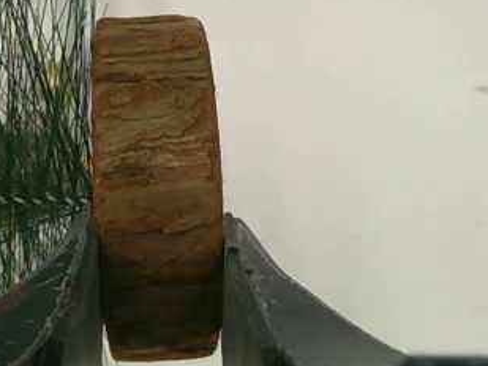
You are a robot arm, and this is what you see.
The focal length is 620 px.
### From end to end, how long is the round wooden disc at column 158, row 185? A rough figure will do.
~8 cm

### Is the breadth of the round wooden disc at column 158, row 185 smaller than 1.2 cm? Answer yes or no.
no

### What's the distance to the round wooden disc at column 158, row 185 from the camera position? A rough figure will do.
~12 cm

